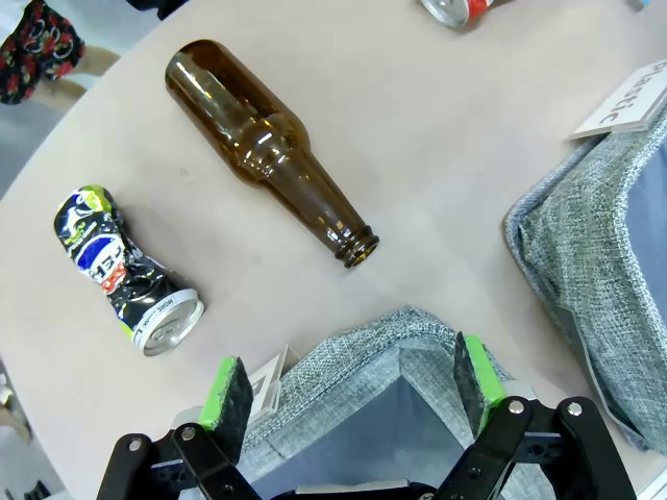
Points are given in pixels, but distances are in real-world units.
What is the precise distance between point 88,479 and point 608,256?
43.9cm

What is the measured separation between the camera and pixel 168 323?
0.226 m

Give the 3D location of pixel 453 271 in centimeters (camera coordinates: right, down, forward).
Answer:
(7.7, 1.0, 23.7)

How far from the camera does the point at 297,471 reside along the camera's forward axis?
23.2 cm

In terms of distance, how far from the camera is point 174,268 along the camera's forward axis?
266mm

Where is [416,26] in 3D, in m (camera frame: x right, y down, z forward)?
(0.065, -0.182, 0.257)

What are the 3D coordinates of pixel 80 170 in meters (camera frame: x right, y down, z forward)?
(-0.239, -0.081, 0.293)

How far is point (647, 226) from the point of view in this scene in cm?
11.8

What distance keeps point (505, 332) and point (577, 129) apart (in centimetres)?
16.0

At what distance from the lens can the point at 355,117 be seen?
0.256 m

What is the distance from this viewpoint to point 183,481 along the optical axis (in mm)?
87

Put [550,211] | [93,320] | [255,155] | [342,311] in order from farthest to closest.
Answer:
[93,320], [342,311], [255,155], [550,211]

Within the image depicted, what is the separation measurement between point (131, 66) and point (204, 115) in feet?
0.529

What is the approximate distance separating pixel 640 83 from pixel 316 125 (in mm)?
259

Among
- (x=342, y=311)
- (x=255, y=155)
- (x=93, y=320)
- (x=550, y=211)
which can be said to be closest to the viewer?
(x=550, y=211)

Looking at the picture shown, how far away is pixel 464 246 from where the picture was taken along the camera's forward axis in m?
0.237

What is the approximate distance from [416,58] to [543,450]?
0.265 meters

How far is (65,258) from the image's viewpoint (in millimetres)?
286

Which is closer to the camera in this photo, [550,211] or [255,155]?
[550,211]

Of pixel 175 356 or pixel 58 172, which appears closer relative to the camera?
pixel 175 356

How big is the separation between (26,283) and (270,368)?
286 mm

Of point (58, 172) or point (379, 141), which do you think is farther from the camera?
point (58, 172)

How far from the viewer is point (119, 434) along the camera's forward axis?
0.263m
